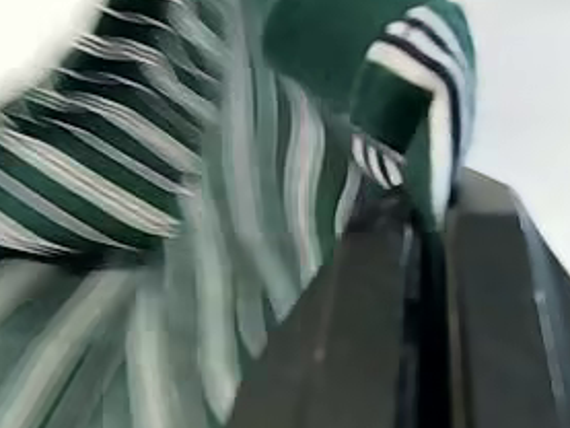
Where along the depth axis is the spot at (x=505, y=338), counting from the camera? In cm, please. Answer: Approximately 5.8 centimeters.
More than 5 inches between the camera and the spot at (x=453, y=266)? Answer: no
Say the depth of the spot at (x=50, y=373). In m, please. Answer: I'd estimate 0.261 meters.
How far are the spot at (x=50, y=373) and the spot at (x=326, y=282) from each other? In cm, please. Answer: Just about 22.0 centimeters.
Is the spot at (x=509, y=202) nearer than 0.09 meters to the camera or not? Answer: yes
